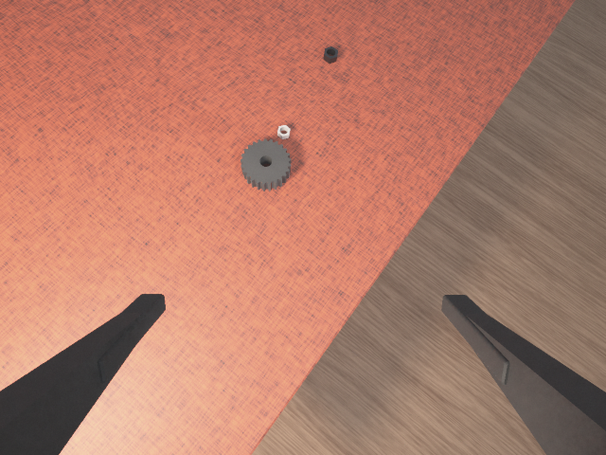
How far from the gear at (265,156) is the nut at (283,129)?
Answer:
5 centimeters
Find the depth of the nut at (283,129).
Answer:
37 centimeters
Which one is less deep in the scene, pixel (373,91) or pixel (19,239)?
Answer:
pixel (19,239)
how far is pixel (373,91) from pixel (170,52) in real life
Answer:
24 centimeters
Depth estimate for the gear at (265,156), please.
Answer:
34 centimeters
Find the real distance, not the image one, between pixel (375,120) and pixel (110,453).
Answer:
41 centimeters
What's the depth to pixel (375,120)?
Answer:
38 centimeters
